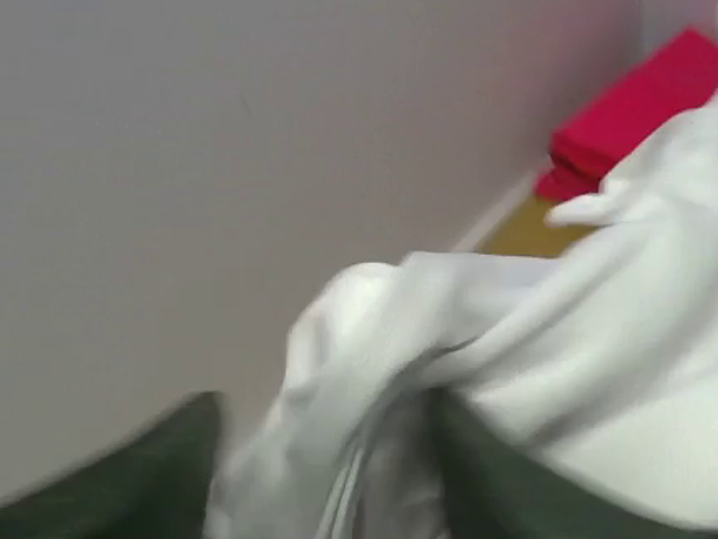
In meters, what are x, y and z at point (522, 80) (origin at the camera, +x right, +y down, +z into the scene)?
(0.184, -0.211, 0.754)

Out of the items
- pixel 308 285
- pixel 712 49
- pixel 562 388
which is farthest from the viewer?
pixel 712 49

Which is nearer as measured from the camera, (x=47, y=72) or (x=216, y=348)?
(x=47, y=72)

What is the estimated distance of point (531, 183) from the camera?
81.9 cm

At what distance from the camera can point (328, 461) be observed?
5.22 inches

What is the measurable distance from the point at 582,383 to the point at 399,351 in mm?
41

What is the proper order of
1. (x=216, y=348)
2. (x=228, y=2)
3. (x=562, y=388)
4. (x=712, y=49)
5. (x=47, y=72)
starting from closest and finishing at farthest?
(x=562, y=388) < (x=47, y=72) < (x=228, y=2) < (x=216, y=348) < (x=712, y=49)

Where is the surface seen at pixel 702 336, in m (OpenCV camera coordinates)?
(0.080, 0.016, 0.151)

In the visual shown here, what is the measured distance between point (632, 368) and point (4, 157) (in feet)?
1.314

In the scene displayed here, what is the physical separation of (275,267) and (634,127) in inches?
16.17

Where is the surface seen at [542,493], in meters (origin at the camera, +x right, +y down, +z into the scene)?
(0.028, 0.034, 0.096)

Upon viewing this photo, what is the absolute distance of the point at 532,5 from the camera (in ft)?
2.327

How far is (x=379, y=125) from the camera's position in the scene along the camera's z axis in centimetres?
63.0

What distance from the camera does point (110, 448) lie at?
0.118 m

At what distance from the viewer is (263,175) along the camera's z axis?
560 millimetres

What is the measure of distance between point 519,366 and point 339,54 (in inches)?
18.38

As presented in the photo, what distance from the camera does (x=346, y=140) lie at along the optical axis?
1.991 feet

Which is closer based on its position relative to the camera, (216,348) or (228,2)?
(228,2)

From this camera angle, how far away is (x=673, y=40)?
2.648ft

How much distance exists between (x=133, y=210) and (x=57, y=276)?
7.3 cm

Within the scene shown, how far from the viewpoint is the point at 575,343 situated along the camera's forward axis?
5.64 inches

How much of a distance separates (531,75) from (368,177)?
25.1cm

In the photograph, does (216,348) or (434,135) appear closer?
(216,348)
